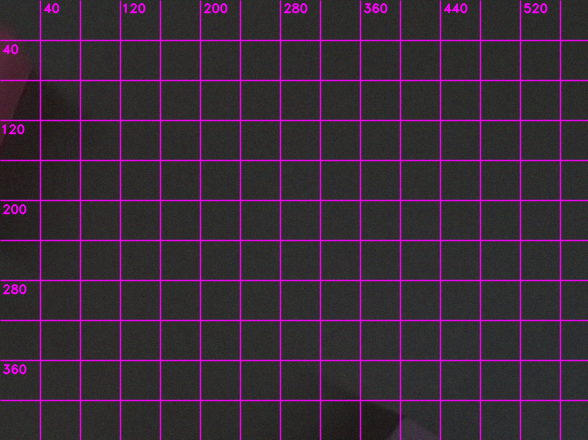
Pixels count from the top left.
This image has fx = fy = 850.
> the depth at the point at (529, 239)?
352 mm
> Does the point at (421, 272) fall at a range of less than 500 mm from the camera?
Yes
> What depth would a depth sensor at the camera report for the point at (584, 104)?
356 mm
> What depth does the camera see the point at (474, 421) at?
348 mm
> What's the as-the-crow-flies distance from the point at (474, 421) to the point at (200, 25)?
190 mm
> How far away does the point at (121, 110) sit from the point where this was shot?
318 mm
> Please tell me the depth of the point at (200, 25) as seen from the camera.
324 mm
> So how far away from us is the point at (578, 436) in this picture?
357 mm
